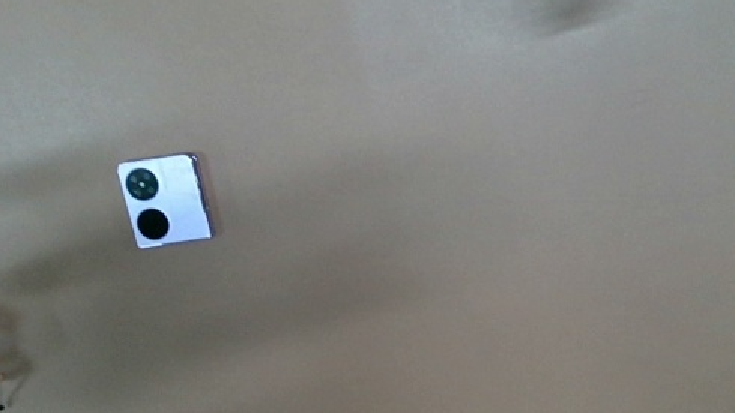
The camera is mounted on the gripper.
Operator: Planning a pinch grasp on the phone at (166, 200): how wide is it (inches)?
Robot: 3.1in
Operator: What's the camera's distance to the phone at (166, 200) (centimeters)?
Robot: 55.3cm
